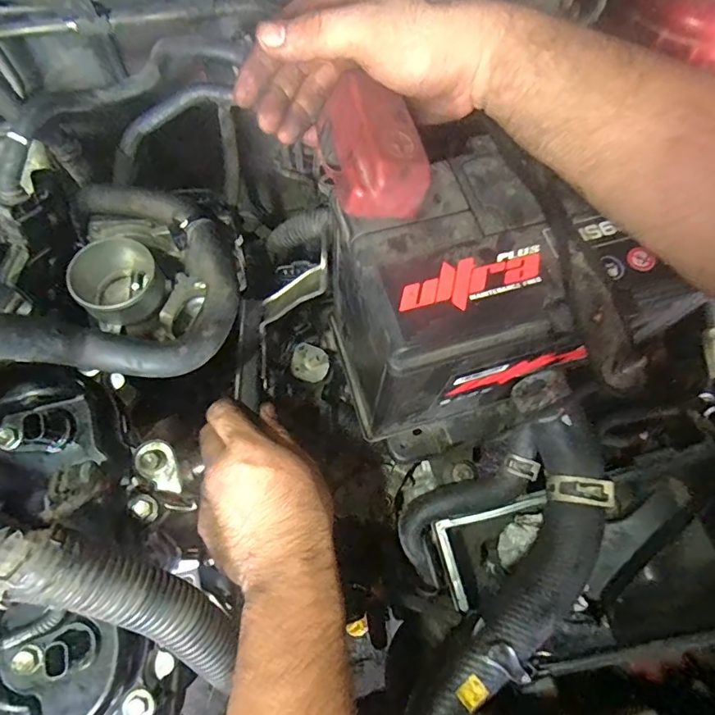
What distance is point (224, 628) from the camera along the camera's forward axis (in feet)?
0.873

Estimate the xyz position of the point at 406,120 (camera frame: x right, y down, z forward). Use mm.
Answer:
(25, -123, 250)

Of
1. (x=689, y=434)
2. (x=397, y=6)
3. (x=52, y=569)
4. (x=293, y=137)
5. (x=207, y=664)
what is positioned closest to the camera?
(x=52, y=569)

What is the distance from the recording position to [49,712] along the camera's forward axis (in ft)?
0.777

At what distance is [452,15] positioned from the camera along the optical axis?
9.20 inches

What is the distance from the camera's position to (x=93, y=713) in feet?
0.792

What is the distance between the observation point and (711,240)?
0.231m

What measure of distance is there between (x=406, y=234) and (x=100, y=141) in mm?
388

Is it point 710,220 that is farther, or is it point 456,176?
point 456,176

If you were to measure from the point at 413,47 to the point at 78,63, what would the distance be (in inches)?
14.37

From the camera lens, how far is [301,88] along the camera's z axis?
0.307 meters

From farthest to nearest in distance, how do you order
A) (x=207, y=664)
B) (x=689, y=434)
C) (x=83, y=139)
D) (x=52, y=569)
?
1. (x=83, y=139)
2. (x=689, y=434)
3. (x=207, y=664)
4. (x=52, y=569)

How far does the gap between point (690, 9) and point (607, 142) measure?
0.237m

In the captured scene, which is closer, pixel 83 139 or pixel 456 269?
pixel 456 269

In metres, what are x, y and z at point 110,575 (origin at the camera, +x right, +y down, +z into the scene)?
(-0.115, 0.102, 0.225)

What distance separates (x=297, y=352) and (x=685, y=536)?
40.5 cm

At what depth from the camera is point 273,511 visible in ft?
0.929

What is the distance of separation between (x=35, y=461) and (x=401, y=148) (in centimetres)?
25.7

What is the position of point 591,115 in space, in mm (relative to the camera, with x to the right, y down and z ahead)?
(114, -118, 234)

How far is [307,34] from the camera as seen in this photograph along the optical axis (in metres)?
0.237

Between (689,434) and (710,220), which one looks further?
(689,434)

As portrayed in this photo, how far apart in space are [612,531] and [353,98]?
0.468 meters

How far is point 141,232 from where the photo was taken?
379mm
